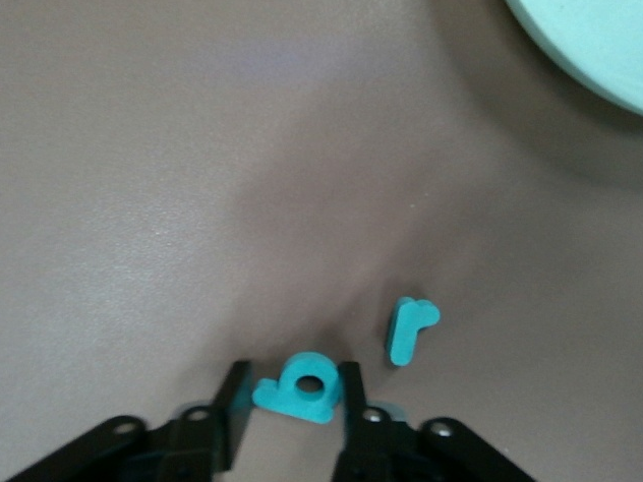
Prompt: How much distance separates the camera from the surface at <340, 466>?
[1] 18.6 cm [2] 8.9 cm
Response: [2] 8.9 cm

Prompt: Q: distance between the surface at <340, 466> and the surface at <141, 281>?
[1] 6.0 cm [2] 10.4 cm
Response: [2] 10.4 cm

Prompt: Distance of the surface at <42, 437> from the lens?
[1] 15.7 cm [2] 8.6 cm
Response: [1] 15.7 cm

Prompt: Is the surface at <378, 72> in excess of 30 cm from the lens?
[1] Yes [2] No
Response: [2] No

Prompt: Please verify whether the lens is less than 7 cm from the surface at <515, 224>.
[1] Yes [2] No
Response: [2] No

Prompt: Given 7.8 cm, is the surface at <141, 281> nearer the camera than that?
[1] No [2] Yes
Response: [1] No

